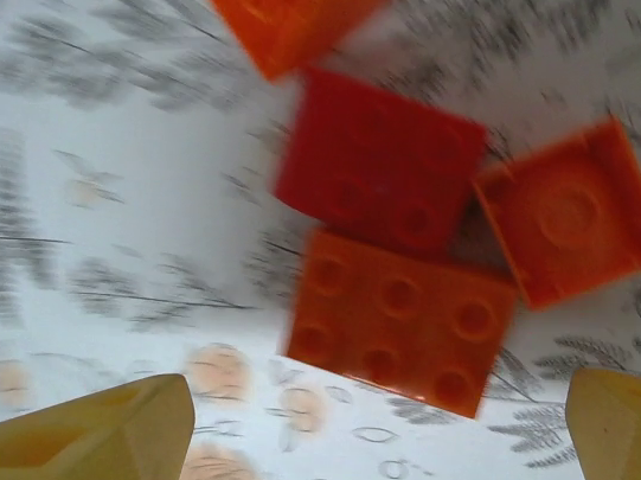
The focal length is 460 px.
If the end effector should aim straight at the six-stud orange brick at (399, 320), what in-plane move is needed, in mm? Reply in plain English.
Answer:
That's 4 mm right and 9 mm up.
What's the forward offset of the six-stud orange brick at (399, 320) from the fingertips along the tool axis, in mm? Reply in plain English.
Answer:
Approximately 12 mm.
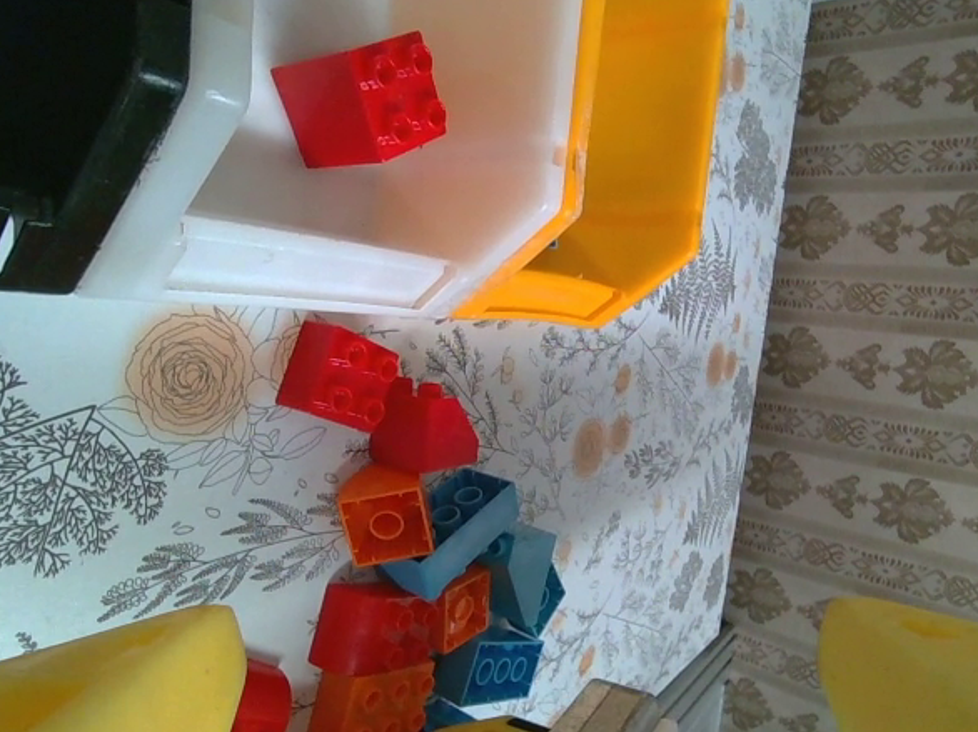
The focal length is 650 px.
If the end effector should aim straight at the white bin at (312, 259), what in-plane move is needed, in mm? Reply in plain English.
Answer:
That's 60 mm left and 26 mm up.
What's the forward offset of the white bin at (312, 259) from the fingertips along the tool axis, in mm? Reply in plain English.
Answer:
Approximately 110 mm.
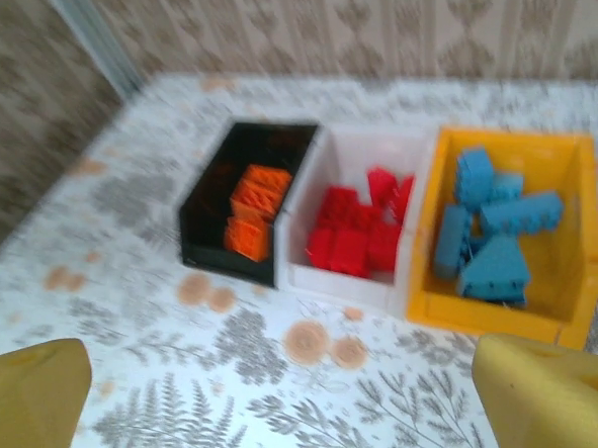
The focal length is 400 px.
What's the forward offset of the white bin at (340, 281) from the fingertips along the tool axis, in mm? Reply in plain English.
Answer:
Approximately 218 mm.
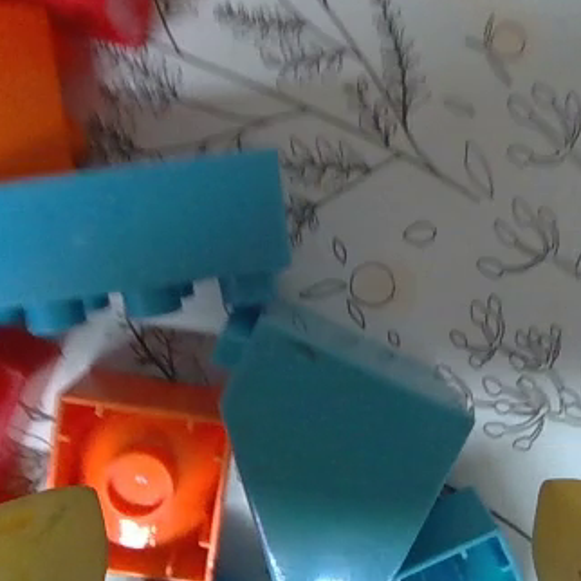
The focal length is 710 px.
What's the forward offset of the blue wedge at (343, 475) from the fingertips along the tool axis, in mm? Reply in plain English.
Answer:
Approximately 16 mm.
